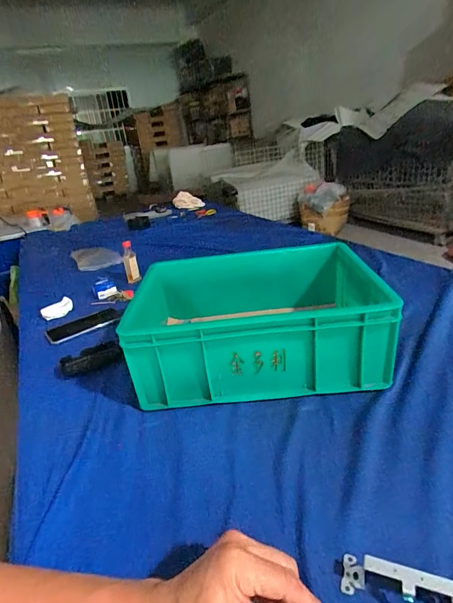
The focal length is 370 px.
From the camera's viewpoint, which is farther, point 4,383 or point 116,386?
point 4,383

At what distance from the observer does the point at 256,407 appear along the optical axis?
546mm

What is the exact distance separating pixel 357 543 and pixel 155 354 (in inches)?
12.88

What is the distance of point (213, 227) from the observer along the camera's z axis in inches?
66.48

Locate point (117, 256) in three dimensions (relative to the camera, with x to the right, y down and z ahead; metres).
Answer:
(-0.359, -0.148, 1.208)

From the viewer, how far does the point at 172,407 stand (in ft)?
1.847

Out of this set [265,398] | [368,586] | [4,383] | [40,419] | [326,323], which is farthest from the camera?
[4,383]

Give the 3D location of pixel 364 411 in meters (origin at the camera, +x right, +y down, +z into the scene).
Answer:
(0.195, 0.156, 0.516)

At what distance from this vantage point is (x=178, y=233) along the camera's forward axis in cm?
167.8

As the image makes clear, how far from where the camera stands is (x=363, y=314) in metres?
0.495

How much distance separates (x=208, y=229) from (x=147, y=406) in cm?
122.3

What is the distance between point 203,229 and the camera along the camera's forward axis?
5.546 ft

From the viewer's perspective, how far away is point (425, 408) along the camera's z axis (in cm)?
51.1

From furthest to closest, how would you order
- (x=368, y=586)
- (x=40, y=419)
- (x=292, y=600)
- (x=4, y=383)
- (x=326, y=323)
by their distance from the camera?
(x=4, y=383) → (x=40, y=419) → (x=326, y=323) → (x=368, y=586) → (x=292, y=600)

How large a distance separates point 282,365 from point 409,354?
240 millimetres

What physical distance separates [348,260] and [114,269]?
81.3 centimetres

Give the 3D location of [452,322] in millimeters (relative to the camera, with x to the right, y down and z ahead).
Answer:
(422, 39, 684)

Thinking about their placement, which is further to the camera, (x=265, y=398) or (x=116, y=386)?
(x=116, y=386)

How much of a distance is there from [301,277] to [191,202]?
129.6 cm

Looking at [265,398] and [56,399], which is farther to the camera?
[56,399]

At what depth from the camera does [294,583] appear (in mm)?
277

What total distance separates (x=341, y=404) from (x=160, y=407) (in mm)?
270

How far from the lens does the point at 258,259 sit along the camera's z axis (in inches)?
28.91
